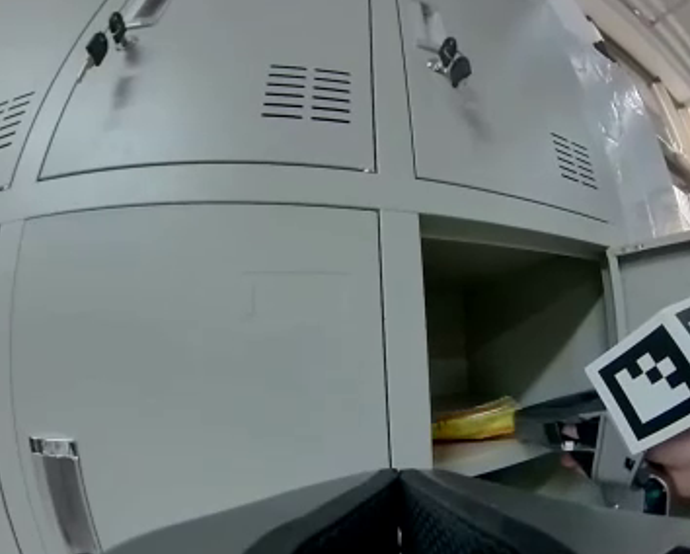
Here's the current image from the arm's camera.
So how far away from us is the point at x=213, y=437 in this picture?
14.9 cm
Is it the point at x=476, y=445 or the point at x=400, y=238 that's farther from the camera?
the point at x=476, y=445
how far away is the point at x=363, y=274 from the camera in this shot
18.8 cm
